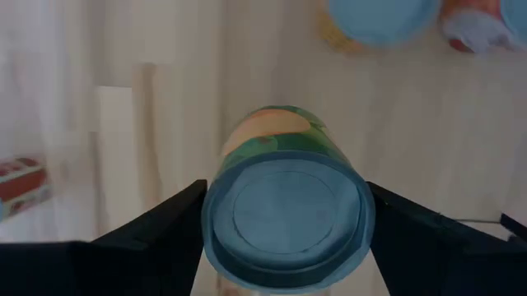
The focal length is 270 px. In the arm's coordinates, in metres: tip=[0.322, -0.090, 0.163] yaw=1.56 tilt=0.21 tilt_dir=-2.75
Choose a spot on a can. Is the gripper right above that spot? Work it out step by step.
Can: at (284, 222)
Where the gripper would land: (290, 197)
Offset right in the picture ≈ -0.002 m
Offset up in the picture ≈ -0.002 m
Picture right, in the arm's axes = (cos(yaw), sin(yaw)) = (cos(1.56), sin(1.56)) = (0.011, 1.000)
Picture up, in the arm's axes = (-sin(yaw), cos(yaw)) = (-1.000, 0.011)
Move = offset right × picture right + offset up × picture up = -0.002 × (0.011, 1.000) + (-0.002) × (-1.000, 0.011) = (0.002, -0.002) m
New position = tip + move = (0.322, -0.090) + (0.002, -0.002) = (0.324, -0.092) m
Distance to move = √(0.002² + (-0.002)²) = 0.003 m
Lined up (within 0.02 m)? 0.003 < 0.02, so yes
